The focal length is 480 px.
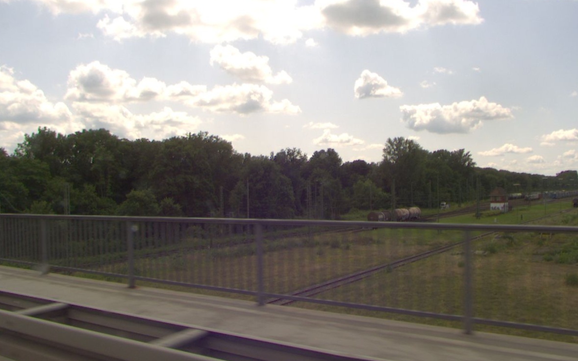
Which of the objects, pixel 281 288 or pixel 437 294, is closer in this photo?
pixel 437 294

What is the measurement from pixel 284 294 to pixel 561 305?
79.0ft

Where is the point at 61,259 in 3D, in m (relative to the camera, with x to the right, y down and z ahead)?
(-3.84, 1.29, 8.02)

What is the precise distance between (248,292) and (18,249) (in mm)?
38658

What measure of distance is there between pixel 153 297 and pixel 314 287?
16.3m

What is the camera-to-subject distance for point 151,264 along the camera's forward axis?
6.65 m

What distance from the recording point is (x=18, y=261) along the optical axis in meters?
8.75

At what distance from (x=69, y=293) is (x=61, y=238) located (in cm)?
165

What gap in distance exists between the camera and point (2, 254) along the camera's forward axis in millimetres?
9157

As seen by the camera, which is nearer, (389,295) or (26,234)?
(26,234)

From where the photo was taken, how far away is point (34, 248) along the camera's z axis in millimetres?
8572

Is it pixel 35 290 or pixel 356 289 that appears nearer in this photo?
pixel 35 290

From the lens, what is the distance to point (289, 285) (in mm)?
49809

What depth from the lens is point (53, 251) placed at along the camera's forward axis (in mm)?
8035

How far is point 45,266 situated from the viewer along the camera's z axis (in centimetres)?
825

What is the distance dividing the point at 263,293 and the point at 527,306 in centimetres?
2313

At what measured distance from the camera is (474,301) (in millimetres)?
41532

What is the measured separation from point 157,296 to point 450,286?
28986mm

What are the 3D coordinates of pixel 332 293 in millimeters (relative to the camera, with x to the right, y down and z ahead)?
(4071, 10332, 45457)

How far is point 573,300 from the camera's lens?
41.4m

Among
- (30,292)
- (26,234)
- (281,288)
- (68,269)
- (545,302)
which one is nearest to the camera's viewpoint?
(30,292)

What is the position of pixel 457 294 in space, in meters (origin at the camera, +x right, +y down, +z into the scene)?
(15.61, 10.18, 44.61)

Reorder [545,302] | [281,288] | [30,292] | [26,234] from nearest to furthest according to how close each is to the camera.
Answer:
1. [30,292]
2. [26,234]
3. [545,302]
4. [281,288]
